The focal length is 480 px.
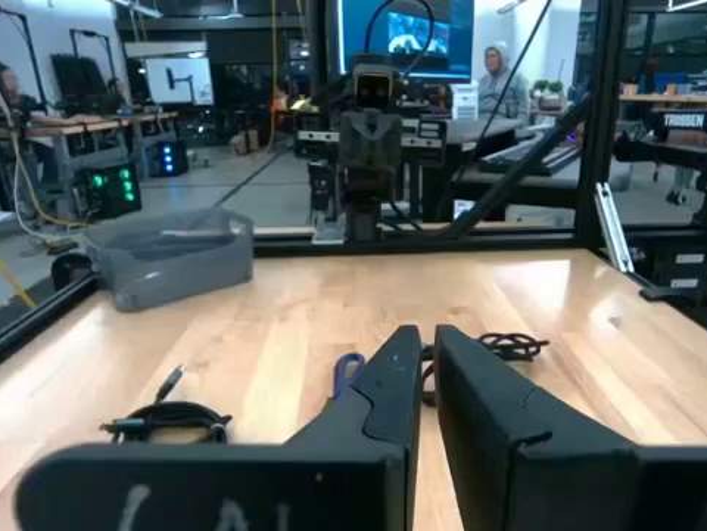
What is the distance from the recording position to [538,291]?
596 mm

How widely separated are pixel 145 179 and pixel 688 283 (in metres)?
5.846

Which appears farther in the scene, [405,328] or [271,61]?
[271,61]

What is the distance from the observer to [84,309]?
0.600 meters

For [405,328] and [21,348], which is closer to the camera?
[405,328]

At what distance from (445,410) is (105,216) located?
4992mm

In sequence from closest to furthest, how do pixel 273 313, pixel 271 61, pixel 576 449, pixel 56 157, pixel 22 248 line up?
1. pixel 576 449
2. pixel 273 313
3. pixel 22 248
4. pixel 56 157
5. pixel 271 61

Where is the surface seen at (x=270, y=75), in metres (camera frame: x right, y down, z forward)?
(-0.967, -2.214, 5.646)

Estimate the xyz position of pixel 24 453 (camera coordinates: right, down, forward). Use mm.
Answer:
(-241, 138, 358)

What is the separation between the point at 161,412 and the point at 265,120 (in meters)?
5.969

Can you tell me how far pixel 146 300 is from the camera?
587 mm

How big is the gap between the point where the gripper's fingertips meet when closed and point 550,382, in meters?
0.346

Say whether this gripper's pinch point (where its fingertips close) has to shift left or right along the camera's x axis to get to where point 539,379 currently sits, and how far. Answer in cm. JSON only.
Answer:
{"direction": "right", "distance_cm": 14.9}

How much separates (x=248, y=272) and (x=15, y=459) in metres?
0.352

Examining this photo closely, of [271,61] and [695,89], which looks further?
[271,61]

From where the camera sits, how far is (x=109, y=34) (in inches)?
207.60

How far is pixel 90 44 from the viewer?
5.137m

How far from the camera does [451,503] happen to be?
0.956 feet

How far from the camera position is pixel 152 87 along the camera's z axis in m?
5.393

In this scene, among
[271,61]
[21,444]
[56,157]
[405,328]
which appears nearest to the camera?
[405,328]

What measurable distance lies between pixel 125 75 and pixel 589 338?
597.8 cm

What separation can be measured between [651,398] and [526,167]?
1.391ft

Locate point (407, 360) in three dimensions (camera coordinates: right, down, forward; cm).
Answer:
(1.0, 1.7, 8.4)

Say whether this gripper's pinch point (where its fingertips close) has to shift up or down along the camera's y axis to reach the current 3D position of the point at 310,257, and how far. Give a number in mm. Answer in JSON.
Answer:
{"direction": "up", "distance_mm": 33}

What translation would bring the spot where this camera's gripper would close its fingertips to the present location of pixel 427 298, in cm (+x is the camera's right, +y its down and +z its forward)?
(7.7, 2.1, 48.2)

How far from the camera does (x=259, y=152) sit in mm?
6359

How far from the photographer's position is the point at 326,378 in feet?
1.421
